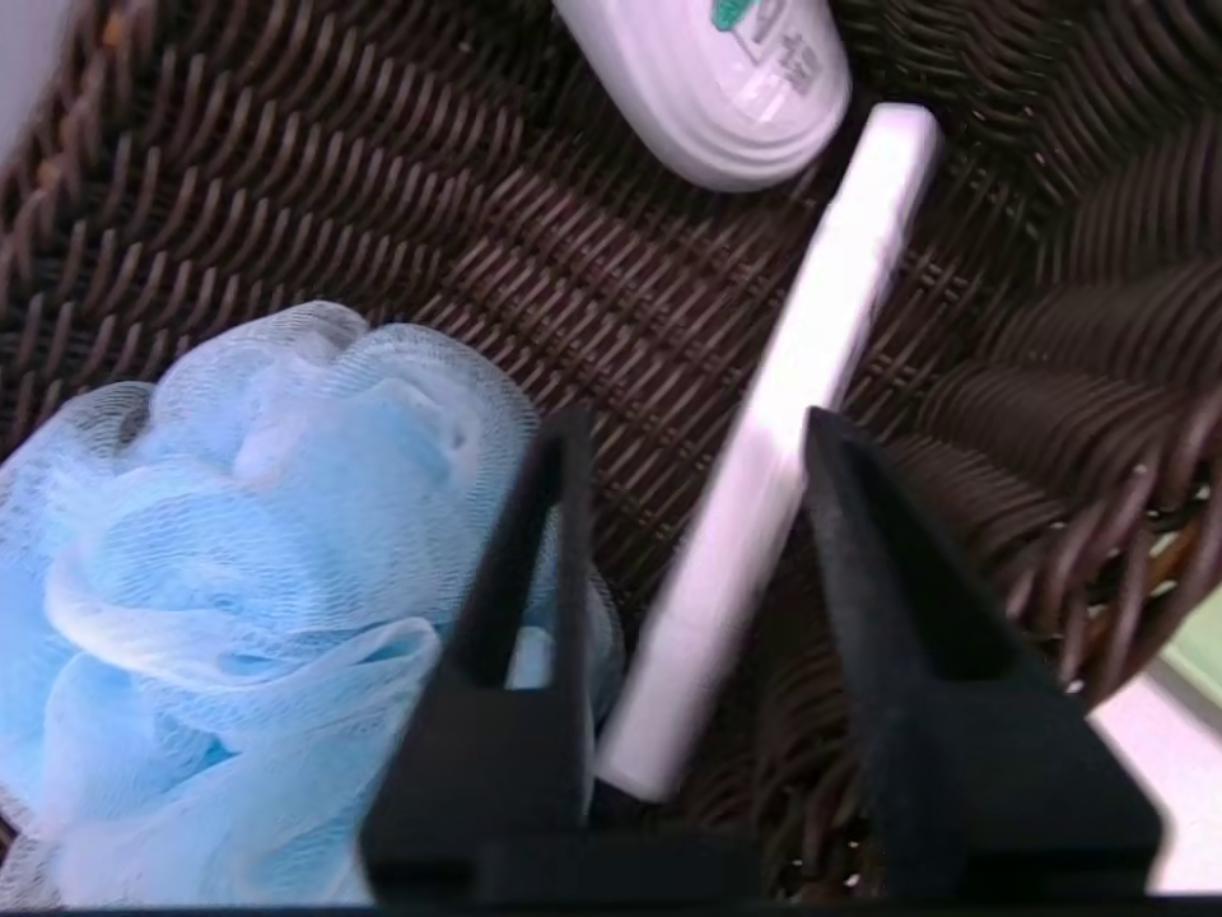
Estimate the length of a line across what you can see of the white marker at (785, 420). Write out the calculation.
Actual size ≈ 15.9 cm
Opposite edges: (626, 790), (921, 107)
Apparent size = √((921 − 626)² + (790 − 107)²) = 744 px
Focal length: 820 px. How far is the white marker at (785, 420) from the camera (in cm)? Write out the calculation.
Distance from the camera = focal length × actual size ÷ apparent size = 820 × 15.9 ÷ 744 = 17.5 cm
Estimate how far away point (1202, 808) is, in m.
0.178
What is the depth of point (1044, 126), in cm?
16.6
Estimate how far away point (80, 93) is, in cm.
15.5
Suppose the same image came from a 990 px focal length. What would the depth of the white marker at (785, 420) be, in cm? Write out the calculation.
Distance from the camera = focal length × actual size ÷ apparent size = 990 × 15.9 ÷ 744 = 21.2 cm
